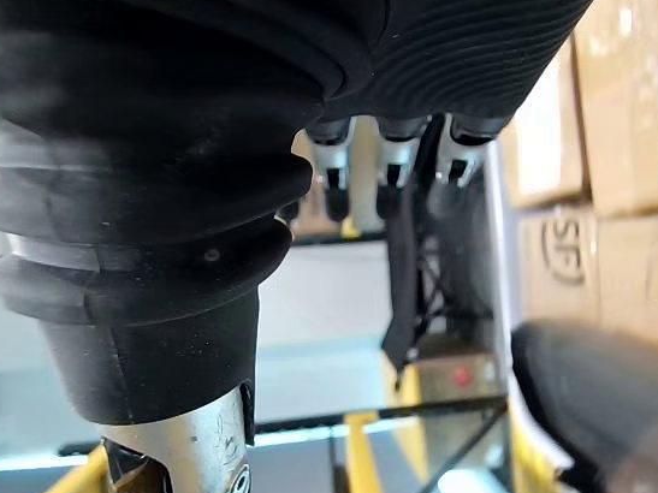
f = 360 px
How far is the surface at x=341, y=190 from me, looking through this camera? Round it.
=> Roughly 17 centimetres
Estimate depth: the surface at x=117, y=479. Round it.
=> Roughly 8 centimetres
I'm wondering how far the surface at x=341, y=190 is from the surface at x=117, y=479. Round it.
=> Roughly 13 centimetres
Any idea how far the surface at x=391, y=46 is from the surface at x=239, y=212? Round it.
=> Roughly 4 centimetres
Distance from the surface at x=153, y=398 to the surface at x=195, y=470? Round it.
=> Roughly 2 centimetres
i need the depth for the surface at x=153, y=398
Round it.
=> Roughly 7 centimetres
How far is the surface at x=195, y=470 from where the picture was taken? Round it.
=> Roughly 8 centimetres
Camera-to-surface at x=391, y=46 range? Round it.
=> Roughly 7 centimetres
